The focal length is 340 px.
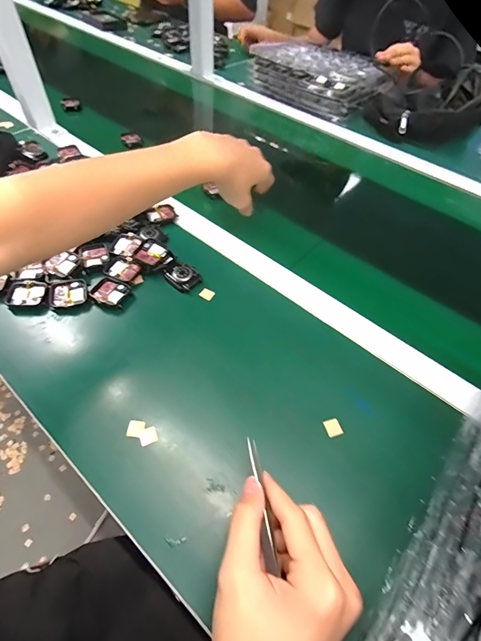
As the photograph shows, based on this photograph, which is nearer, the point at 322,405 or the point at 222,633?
the point at 222,633

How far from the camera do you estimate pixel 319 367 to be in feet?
1.364

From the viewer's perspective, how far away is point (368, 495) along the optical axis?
1.086 feet

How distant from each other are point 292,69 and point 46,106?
51.7 cm

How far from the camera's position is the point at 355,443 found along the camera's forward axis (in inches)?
14.49

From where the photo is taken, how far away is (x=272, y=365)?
0.429m

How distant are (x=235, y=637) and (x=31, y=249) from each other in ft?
1.063

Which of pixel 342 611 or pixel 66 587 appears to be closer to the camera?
pixel 342 611

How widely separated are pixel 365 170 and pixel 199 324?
686mm

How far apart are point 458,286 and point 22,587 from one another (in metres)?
1.084

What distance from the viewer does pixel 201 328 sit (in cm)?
43.9

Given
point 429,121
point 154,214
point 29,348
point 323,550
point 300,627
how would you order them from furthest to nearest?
point 429,121 > point 154,214 > point 29,348 > point 323,550 > point 300,627

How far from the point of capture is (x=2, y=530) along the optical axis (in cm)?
88.8

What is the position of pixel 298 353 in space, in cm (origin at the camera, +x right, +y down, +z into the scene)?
(7.3, 4.1, 42.6)

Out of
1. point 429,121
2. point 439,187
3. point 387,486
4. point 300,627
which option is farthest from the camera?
point 439,187

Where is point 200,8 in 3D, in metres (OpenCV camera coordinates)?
(-0.090, -0.705, 0.770)

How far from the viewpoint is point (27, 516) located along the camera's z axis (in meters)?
0.911

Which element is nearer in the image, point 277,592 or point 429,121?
point 277,592

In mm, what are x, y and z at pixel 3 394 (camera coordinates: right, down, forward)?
(-772, 240, 1110)

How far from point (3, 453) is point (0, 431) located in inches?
2.89

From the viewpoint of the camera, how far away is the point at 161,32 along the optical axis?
1.070 m

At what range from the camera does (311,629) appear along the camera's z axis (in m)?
0.192

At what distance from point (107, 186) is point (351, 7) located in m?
1.182
